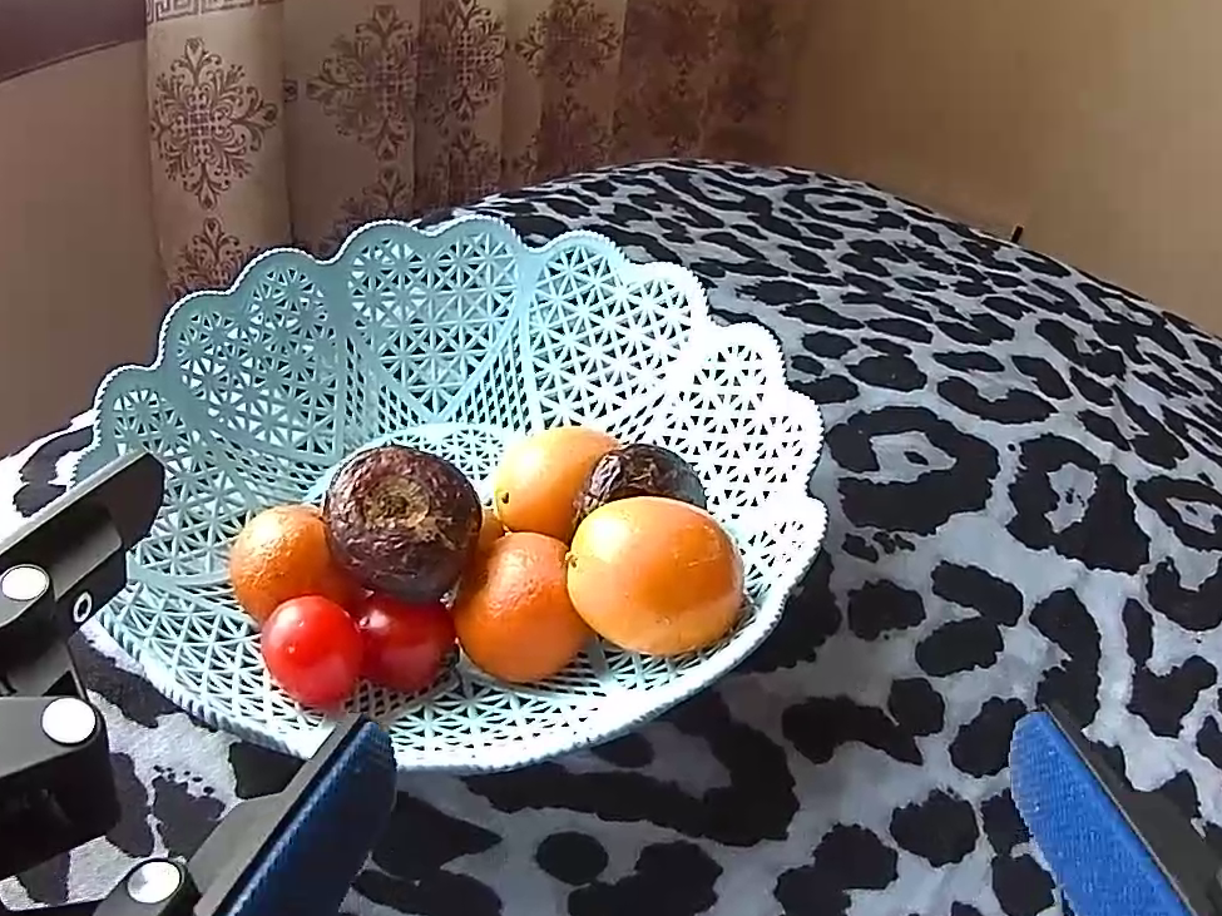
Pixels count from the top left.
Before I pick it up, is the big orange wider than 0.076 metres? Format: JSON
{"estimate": false}

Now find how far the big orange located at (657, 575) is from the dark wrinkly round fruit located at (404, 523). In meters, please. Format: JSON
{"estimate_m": 0.065}

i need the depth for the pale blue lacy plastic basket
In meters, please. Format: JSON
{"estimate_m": 0.282}

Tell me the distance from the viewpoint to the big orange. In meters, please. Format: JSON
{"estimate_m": 0.173}

